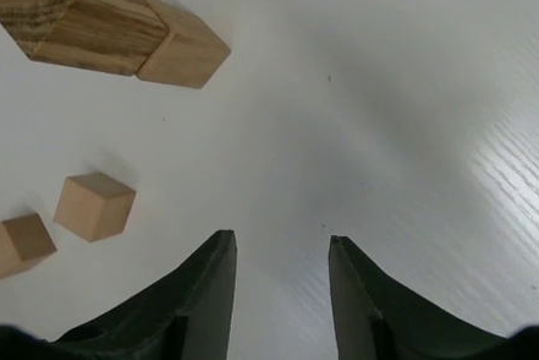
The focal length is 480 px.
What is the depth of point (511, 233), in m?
0.233
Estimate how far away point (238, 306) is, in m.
0.282
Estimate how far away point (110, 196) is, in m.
0.277
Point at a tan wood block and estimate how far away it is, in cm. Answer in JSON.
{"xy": [71, 16], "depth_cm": 16.5}
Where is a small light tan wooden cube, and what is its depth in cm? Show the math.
Position in the image: (95, 203)
Edge pixels: (61, 195), (127, 218)
Apparent size = √((127 − 61)² + (218 − 195)²) = 70 px
Real size ≈ 4.0 cm
Depth = focal length × real size / apparent size = 480 × 4.0 / 70 = 27.4 cm
